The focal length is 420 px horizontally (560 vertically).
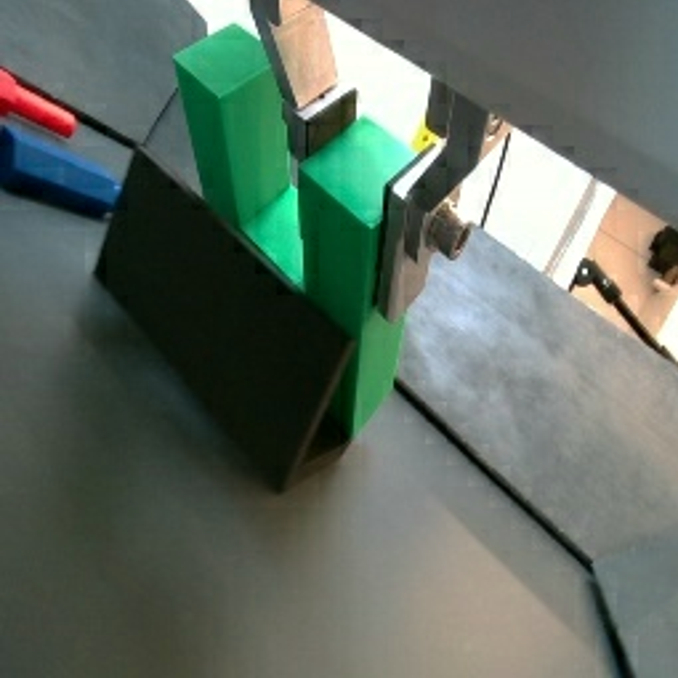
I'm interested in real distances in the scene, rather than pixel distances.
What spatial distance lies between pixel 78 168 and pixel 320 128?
0.541ft

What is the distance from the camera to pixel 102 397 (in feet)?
0.42

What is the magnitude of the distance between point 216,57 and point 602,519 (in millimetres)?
356

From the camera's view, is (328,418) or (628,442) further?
(628,442)

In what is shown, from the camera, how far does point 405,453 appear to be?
261mm

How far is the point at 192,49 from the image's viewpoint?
0.16 metres

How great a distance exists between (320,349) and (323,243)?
0.03 m

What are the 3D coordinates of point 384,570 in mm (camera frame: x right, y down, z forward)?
(16, 63, 150)

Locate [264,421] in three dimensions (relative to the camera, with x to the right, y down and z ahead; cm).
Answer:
(-2.7, 2.2, 15.0)

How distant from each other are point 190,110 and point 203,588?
0.433ft

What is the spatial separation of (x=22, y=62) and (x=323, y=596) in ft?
1.44

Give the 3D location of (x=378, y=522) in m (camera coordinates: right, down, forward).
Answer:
(0.017, 0.058, 0.174)

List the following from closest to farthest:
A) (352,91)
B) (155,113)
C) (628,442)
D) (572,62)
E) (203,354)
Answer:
(572,62)
(352,91)
(203,354)
(628,442)
(155,113)

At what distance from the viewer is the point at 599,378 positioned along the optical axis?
387 mm

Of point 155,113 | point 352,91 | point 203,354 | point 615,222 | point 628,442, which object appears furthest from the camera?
point 615,222

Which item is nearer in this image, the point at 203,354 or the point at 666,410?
the point at 203,354

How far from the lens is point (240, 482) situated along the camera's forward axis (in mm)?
138

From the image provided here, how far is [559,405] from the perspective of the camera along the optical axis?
37.0 cm

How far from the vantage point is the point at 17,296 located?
139 millimetres

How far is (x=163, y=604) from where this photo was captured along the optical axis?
89 mm

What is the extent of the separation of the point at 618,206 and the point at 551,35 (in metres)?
5.28

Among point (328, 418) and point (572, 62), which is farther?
point (328, 418)

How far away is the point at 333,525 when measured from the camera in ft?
0.50
